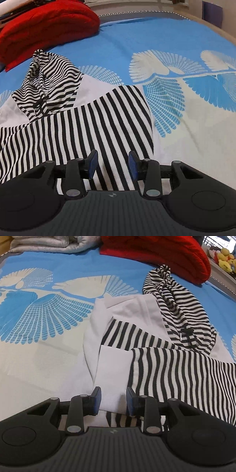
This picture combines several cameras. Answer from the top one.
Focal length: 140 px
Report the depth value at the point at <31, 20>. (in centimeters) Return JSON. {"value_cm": 39.5}
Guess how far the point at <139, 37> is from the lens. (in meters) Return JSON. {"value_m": 0.529}
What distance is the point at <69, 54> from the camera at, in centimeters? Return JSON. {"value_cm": 50.0}
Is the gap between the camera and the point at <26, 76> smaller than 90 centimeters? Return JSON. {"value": true}
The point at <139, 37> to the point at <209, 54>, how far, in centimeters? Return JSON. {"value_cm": 31.9}
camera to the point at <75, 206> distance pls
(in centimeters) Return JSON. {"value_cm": 4.5}
